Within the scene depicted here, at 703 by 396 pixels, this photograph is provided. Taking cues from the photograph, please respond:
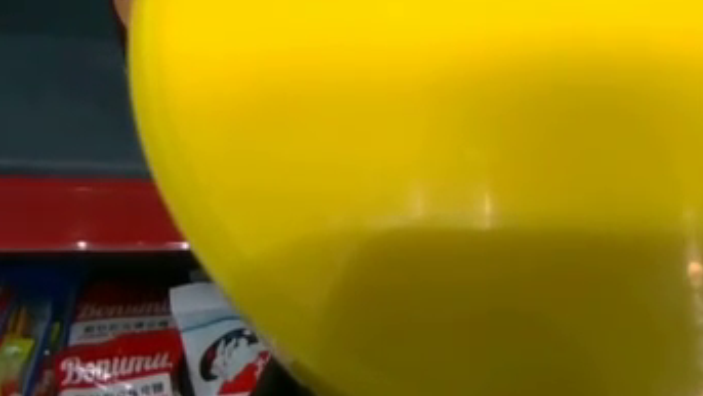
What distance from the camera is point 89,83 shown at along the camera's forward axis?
0.458 meters

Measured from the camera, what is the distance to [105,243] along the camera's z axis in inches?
15.70

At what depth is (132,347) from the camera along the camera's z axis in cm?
73.9

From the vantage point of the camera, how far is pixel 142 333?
763mm

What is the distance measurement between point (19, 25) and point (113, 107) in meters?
0.123

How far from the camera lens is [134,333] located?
30.12 inches

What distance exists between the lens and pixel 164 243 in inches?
15.89

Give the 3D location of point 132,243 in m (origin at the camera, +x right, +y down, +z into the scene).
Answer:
(-0.122, 0.027, 0.400)

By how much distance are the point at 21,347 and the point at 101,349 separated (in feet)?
0.263

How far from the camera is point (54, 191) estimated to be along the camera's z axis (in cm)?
39.2

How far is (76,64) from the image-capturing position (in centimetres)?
47.3

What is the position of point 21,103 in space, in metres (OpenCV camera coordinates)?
(-0.193, -0.054, 0.437)

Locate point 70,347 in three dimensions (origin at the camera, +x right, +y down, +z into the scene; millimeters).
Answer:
(-293, 161, 748)

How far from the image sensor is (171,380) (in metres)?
0.718
